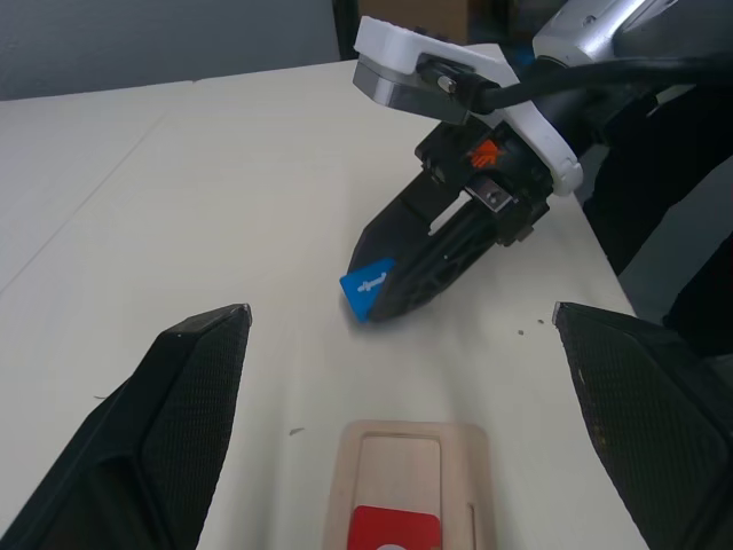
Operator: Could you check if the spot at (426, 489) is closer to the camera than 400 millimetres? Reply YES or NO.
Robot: YES
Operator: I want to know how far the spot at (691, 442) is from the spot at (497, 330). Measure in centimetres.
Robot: around 17.7 centimetres
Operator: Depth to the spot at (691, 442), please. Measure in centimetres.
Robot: around 6.2 centimetres
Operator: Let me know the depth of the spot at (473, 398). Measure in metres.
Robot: around 0.210 metres
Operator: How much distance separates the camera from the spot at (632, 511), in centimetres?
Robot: around 7.6 centimetres
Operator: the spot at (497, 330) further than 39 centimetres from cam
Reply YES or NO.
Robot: NO
